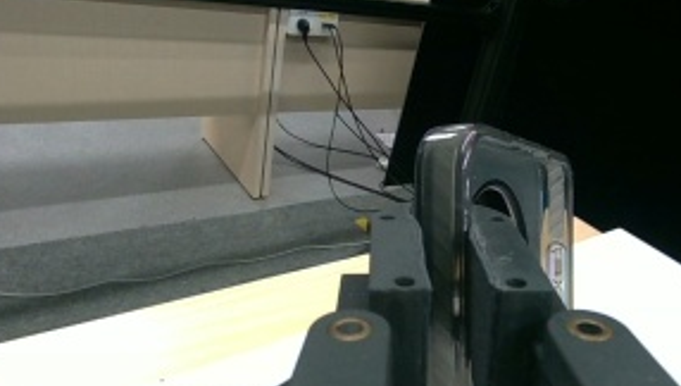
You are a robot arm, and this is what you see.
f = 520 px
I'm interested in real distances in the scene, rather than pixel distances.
point <267, 372> distance from point <41, 53> ... 1.29 meters
distance point <113, 301> to point <105, 337> ... 1.05 meters
farther from viewpoint point <267, 372> vs point <415, 17> ... point <415, 17>
depth at point <36, 120> ... 1.45 meters
